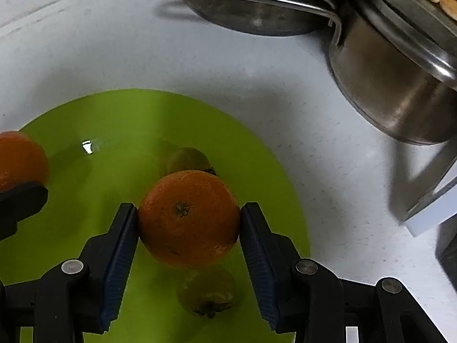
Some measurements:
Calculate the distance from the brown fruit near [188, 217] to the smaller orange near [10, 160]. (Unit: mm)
92mm
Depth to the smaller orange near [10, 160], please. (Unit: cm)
12.7cm
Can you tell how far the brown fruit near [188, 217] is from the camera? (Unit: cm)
10.4cm
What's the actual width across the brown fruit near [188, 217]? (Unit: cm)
3.8cm
